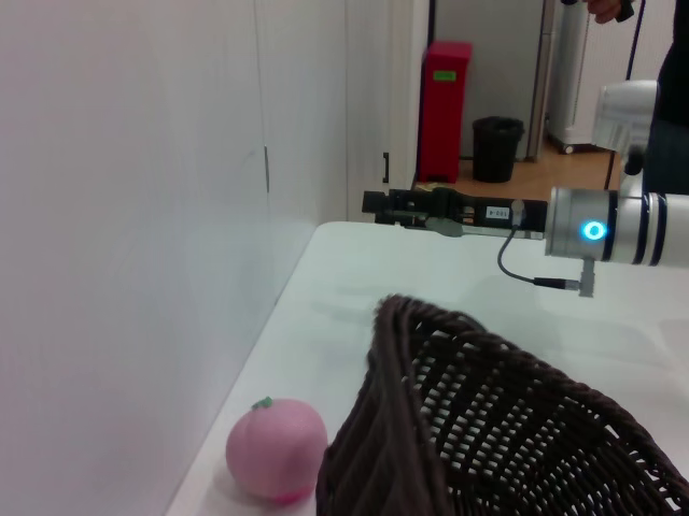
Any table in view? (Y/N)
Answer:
Y
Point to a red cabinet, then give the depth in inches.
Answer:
(444, 108), 84.7in
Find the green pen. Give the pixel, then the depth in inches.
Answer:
green pen not visible
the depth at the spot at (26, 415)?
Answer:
10.5in
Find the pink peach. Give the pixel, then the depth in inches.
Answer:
(277, 449), 15.4in
